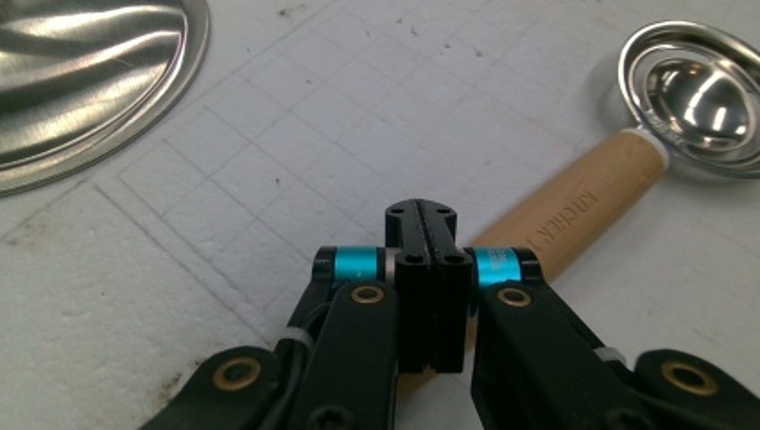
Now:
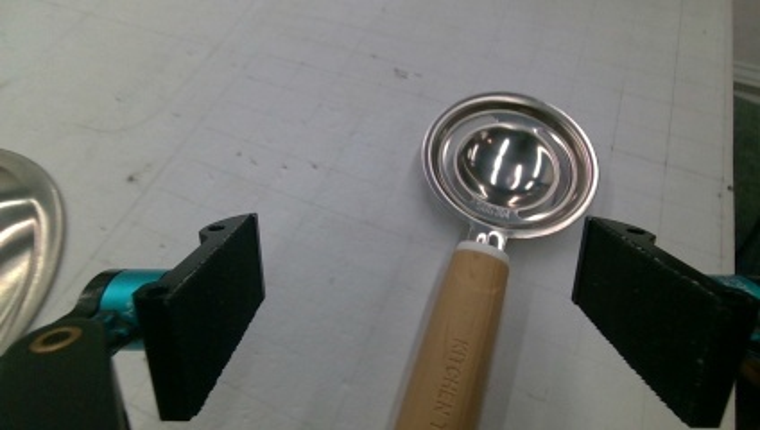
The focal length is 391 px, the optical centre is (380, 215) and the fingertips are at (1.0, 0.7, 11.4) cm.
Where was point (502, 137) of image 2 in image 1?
[707, 73]
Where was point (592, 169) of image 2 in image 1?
out of view
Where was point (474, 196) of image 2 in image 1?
[653, 114]
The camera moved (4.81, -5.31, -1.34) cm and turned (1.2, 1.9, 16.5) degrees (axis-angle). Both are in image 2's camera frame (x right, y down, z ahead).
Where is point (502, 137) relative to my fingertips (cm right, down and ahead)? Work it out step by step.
Match in image 1: (707, 73)
Lens distortion: small
Corrected for the turn = (707, 73) rotated by (-1.2, -1.9, -16.5) degrees = (633, 3)
Parallax in y = 3 − 137 = -134 px
Pixels from centre = 3 − 215 = -212 px
Depth = (focal length × move down − pixels from centre × move ahead) ÷ parallax = (391 × (-5.31) − (-212) × (-1.34)) ÷ (-134) = (-2076.21 − 284.08) ÷ (-134) = -2360.29 ÷ (-134) = 17.6 cm
Right of the camera = (x − centre x) × depth ÷ focal length = (502 − 380) × 17.6 ÷ 391 = 5.5 cm
Down from the camera = (y − centre y) × depth ÷ focal length = (137 − 215) × 17.6 ÷ 391 = -3.5 cm
From the fingertips = (right, down, depth) − fingertips = (5.5, -3.5, 17.6) − (1.0, 0.7, 11.4) = (4.5, -4.2, 6.2) cm
Between the fingers? no
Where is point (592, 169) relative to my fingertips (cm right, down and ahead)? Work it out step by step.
Match in image 1: out of view, so can't triangulate
Depth by eye ≈ 16.5 cm
Right of the camera = (x − centre x) × depth ÷ focal length = (592 − 380) × 16.5 ÷ 391 = 8.9 cm
Down from the camera = (y − centre y) × depth ÷ focal length = (169 − 215) × 16.5 ÷ 391 = -1.9 cm
From the fingertips = (right, down, depth) − fingertips = (8.9, -1.9, 16.5) − (1.0, 0.7, 11.4) = (7.9, -2.6, 5.1) cm
Between the fingers? no
